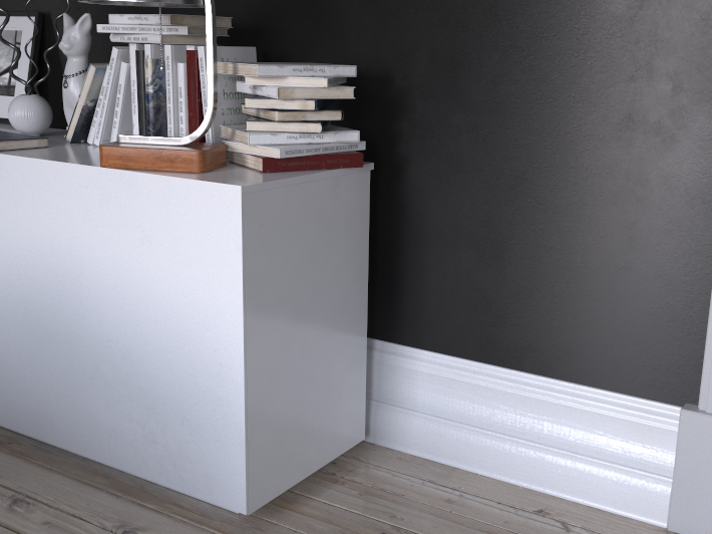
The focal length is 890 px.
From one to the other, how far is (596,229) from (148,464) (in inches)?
53.0

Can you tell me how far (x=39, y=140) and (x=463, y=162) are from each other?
125 centimetres

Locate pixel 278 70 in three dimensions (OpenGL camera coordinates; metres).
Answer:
(-0.20, 0.50, -2.26)

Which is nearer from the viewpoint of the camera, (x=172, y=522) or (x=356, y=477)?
(x=172, y=522)

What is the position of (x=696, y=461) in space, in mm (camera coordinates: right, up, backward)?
(859, -490, -2204)

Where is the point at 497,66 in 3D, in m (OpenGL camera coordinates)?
(0.38, 0.53, -2.35)

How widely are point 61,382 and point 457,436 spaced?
3.76 ft

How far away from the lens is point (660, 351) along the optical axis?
2.25m

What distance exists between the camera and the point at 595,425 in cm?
237

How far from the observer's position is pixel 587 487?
2396 mm

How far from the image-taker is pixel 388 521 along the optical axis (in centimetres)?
233

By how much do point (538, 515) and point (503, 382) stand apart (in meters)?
0.37

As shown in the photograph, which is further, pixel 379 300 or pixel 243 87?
pixel 379 300

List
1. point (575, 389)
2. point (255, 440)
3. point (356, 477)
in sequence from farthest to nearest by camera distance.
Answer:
point (356, 477), point (575, 389), point (255, 440)

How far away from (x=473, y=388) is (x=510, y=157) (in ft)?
2.22

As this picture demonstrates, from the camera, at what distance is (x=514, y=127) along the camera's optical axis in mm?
2355

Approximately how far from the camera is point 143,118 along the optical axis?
2.60 m

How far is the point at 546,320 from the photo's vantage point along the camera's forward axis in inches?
95.0

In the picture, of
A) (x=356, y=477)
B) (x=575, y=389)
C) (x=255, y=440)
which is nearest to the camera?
(x=255, y=440)

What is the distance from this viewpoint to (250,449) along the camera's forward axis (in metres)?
2.24

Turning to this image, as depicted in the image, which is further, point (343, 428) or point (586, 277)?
point (343, 428)

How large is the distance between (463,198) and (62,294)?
3.74 feet

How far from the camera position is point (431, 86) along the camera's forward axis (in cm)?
247
